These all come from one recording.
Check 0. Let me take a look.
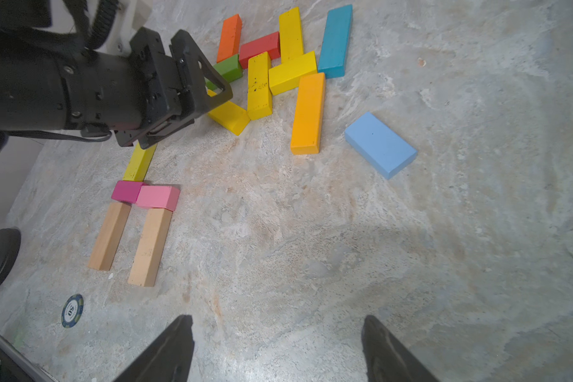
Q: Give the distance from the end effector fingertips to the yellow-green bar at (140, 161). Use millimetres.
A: 331 millimeters from the fingertips.
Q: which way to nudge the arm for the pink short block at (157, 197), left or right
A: Hmm, left.
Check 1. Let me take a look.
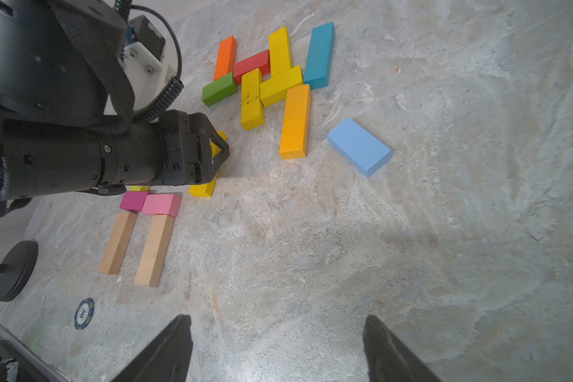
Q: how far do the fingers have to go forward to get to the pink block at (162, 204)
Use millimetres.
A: I'd say 213 millimeters.
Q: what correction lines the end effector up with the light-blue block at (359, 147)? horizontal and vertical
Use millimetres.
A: Go 83 millimeters to the right and 36 millimeters up.
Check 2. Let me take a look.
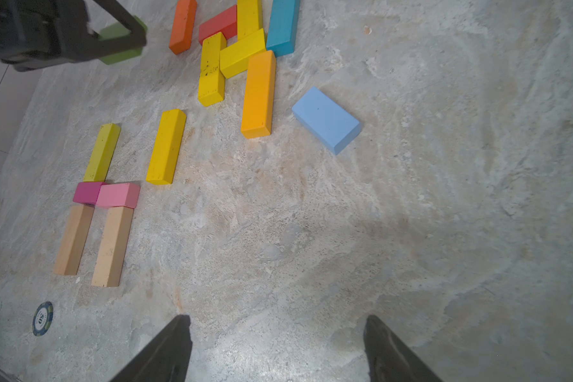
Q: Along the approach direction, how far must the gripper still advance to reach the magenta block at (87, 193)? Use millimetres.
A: Close to 217 millimeters.
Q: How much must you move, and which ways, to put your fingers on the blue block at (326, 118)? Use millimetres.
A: 44 millimeters to the right, 63 millimeters up and 139 millimeters forward to reach the blue block at (326, 118).
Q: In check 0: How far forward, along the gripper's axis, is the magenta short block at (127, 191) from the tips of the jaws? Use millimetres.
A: 228 millimeters.
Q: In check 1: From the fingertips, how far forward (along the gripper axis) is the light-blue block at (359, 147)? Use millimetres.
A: It's 151 millimeters.
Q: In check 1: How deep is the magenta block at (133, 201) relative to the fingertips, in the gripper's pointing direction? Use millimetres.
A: 245 millimeters forward.
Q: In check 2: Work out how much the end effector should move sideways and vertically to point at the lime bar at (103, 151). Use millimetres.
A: The move is 259 millimeters to the left and 5 millimeters up.
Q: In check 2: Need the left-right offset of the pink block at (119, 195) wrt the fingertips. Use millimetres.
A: Close to 203 millimeters to the left.
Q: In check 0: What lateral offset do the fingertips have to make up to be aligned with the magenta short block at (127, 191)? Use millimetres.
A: It comes to 220 millimeters to the left.
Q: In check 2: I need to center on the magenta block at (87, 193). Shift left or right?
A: I'm going with left.
